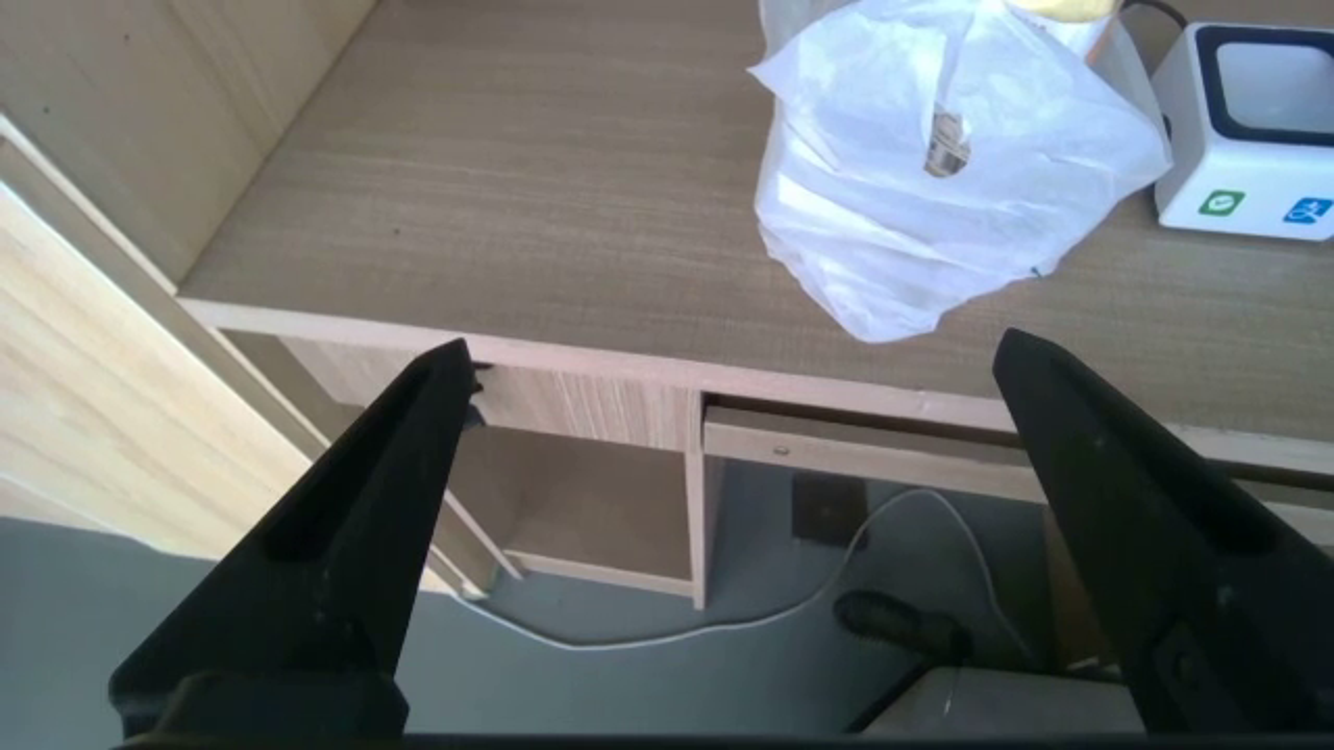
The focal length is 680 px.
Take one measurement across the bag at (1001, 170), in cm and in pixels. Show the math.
True size ≈ 18.8 cm
Edge pixels: (761, 170), (1164, 170)
Size in pixels = 1164 − 761 = 403 px
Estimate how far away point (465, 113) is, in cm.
48.8
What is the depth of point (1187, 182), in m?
0.39
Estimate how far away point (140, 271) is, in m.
0.40
